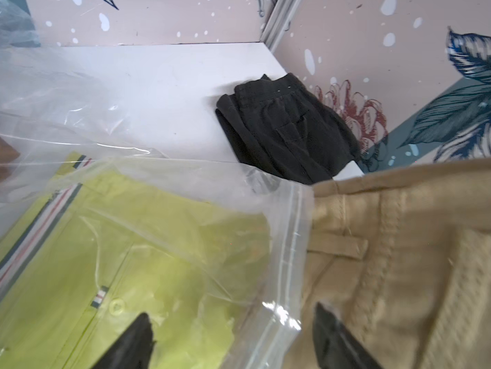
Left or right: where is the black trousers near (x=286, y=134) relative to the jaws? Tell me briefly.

Going by the photo, right.

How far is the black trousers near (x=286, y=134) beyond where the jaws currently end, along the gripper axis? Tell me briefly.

Something like 0.39 meters.

